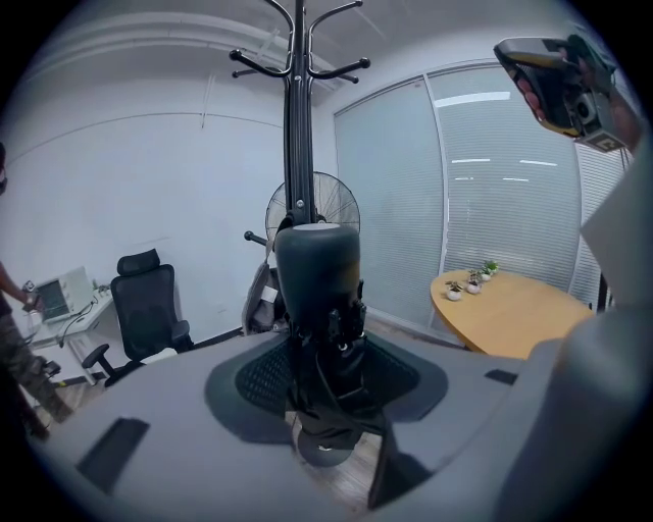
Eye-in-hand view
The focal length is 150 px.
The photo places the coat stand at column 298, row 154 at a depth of 22 cm.
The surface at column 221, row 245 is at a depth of 118 cm.
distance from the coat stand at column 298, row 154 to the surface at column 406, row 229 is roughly 127 cm
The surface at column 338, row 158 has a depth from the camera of 158 cm.
